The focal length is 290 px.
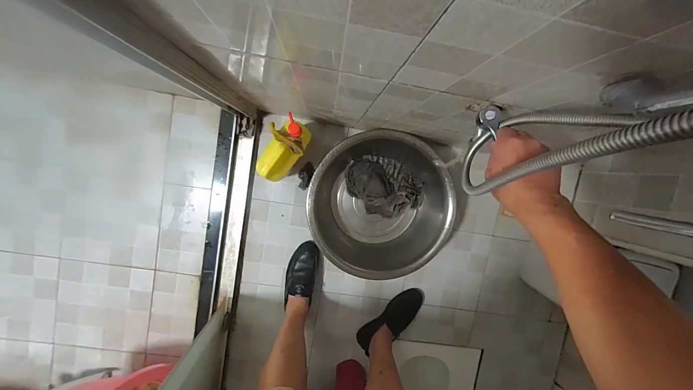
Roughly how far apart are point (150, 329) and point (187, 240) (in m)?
0.340

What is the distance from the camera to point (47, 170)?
37.82 inches

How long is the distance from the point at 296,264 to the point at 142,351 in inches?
23.37

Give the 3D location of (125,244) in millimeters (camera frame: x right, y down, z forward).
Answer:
(-712, 159, 952)

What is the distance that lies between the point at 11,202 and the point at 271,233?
0.806 meters

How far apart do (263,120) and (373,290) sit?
2.347 feet

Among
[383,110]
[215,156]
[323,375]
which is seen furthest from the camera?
[323,375]

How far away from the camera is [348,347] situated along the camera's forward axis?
108.0 cm

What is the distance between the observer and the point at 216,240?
3.249ft

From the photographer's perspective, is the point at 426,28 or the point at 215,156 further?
the point at 215,156

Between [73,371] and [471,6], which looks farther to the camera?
[73,371]

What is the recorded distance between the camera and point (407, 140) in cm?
88.7

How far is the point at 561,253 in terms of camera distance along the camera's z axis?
1.003 feet

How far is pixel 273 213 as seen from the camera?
102.5 centimetres

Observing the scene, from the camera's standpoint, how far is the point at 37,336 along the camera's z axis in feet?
3.124

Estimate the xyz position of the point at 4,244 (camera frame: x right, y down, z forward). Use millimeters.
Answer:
(-1068, 153, 920)

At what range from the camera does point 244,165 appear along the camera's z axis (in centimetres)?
95.8

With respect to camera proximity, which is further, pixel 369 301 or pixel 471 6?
pixel 369 301

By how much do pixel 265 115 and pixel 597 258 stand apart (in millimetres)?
924

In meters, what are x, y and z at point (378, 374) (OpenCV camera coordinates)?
(0.094, 0.525, 0.863)

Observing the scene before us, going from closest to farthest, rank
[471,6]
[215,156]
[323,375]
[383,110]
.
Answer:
[471,6] → [383,110] → [215,156] → [323,375]

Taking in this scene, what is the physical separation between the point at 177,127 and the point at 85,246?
488 mm

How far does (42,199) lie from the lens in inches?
37.36
